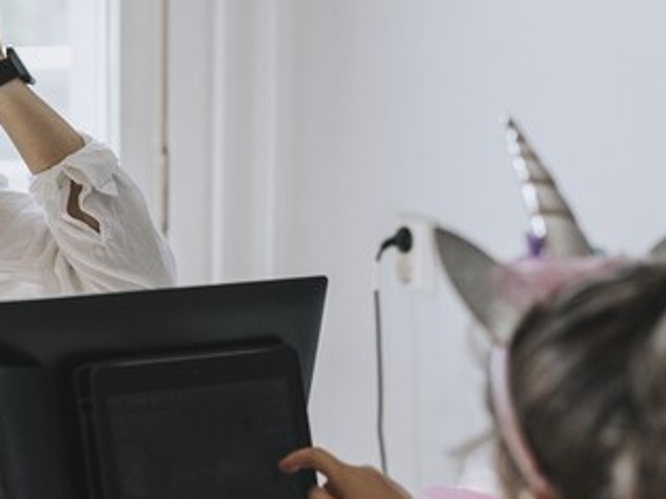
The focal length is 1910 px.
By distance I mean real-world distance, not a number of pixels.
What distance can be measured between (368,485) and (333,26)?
59.1 inches

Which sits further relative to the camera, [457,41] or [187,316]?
[457,41]

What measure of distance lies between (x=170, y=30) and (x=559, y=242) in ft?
5.74

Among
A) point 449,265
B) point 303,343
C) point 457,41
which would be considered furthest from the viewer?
point 457,41

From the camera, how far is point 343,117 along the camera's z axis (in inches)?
107

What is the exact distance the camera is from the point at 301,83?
2.80 meters

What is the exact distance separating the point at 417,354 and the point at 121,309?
4.54 ft

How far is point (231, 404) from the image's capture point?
50.1 inches

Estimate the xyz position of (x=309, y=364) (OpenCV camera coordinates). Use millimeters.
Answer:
(-17, 85, 1405)

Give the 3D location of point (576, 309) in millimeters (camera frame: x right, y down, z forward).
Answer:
(113, 28, 894)

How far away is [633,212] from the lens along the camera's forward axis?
225cm

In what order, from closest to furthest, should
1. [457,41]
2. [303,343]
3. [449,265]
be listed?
1. [449,265]
2. [303,343]
3. [457,41]

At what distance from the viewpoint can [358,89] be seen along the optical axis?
270 cm

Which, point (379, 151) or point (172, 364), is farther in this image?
point (379, 151)

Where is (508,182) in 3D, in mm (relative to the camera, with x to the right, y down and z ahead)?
(223, -84, 2441)

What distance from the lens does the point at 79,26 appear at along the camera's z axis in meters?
2.78

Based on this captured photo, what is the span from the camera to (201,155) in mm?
2812

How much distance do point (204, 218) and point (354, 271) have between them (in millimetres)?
259

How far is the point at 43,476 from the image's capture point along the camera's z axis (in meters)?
1.17

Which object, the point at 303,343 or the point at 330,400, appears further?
the point at 330,400

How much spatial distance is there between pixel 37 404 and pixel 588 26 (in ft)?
4.13

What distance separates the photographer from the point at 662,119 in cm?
220

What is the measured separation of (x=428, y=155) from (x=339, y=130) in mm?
202
